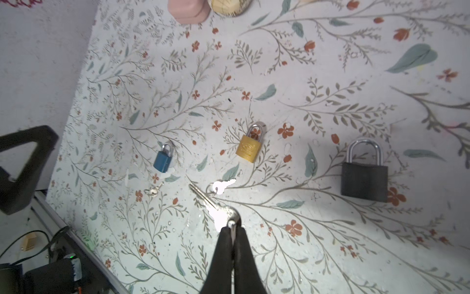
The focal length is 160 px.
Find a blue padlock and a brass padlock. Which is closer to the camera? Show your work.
Blue padlock: at (164, 156), depth ≈ 25.1 cm
Brass padlock: at (248, 148), depth ≈ 19.1 cm
Comparison: 19.1 < 25.1
Answer: brass padlock
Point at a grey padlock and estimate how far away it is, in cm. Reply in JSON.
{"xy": [364, 179], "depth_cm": 14.0}
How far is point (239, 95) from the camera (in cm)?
21.9
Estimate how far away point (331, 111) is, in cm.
16.9
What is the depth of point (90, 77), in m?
0.417
